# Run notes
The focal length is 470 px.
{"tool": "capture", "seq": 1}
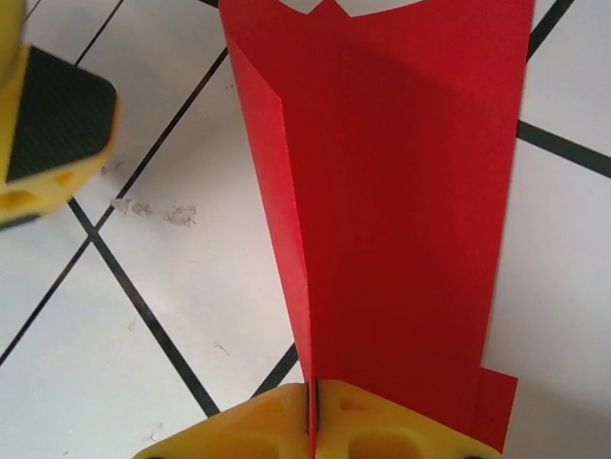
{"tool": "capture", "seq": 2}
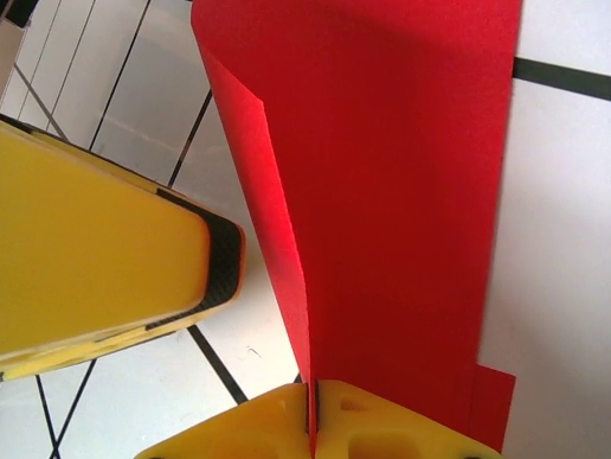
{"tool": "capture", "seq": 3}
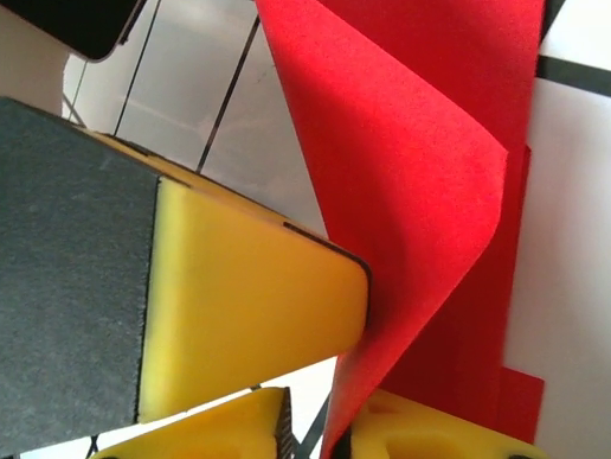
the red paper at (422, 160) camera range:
0.090 m
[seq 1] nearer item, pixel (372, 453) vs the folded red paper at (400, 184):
pixel (372, 453)
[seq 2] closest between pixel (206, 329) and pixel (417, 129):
pixel (417, 129)
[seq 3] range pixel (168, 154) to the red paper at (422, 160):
0.134 m
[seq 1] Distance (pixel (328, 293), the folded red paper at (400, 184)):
0.031 m
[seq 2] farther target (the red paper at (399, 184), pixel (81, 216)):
the red paper at (399, 184)
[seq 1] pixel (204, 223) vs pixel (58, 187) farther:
pixel (204, 223)
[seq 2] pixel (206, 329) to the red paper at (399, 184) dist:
0.078 m
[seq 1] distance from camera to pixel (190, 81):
0.179 m
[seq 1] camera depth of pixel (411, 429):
0.070 m
